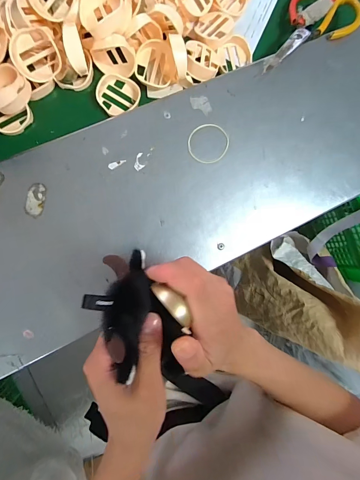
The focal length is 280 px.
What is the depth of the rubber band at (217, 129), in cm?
38.9
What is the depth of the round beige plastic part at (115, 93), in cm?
39.3
